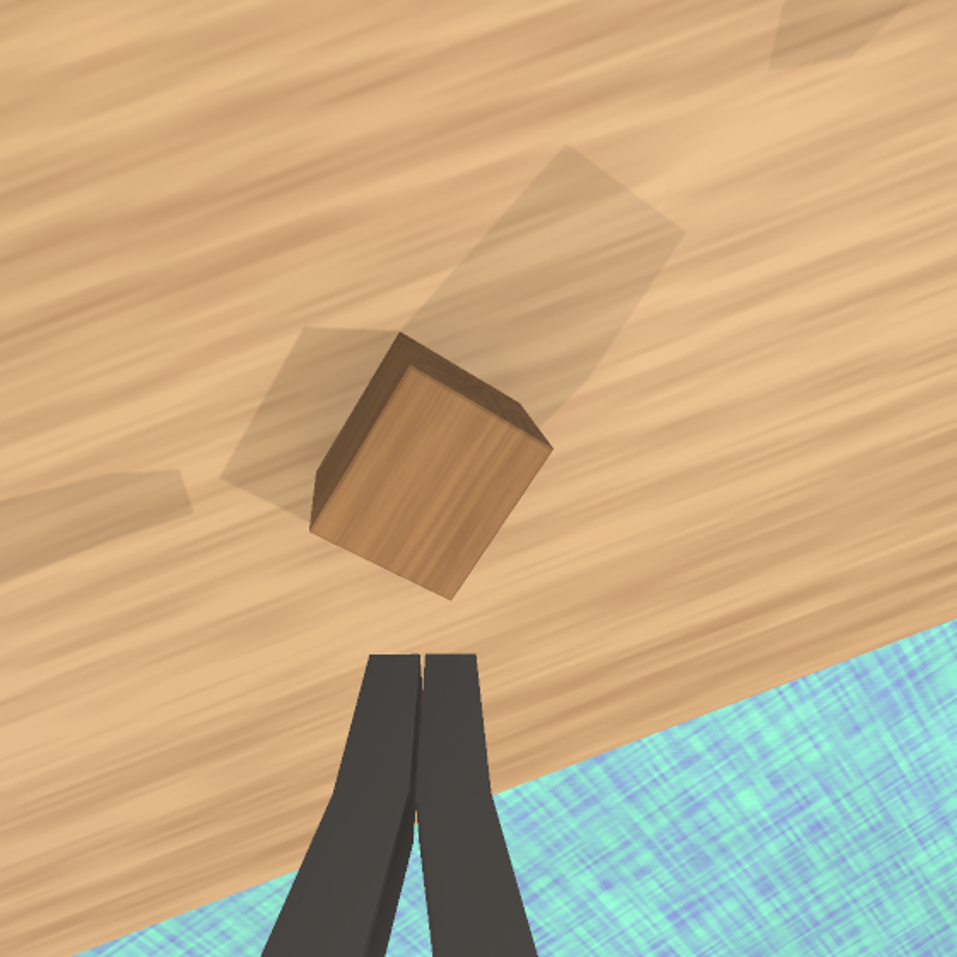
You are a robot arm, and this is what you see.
1. Which way and how far, horizontally and vertically, to line the fingers up with the spot at (x=359, y=352)? Report lengths in mm.
22 mm left / 18 mm up
2. Left or right of the claw is the spot at (x=351, y=513)?
left
3. Check whether the spot at (x=335, y=534) lies right of the TCP. (yes/no)
no
4. how far is the block away from the gripper tips
Report lengths in mm.
61 mm
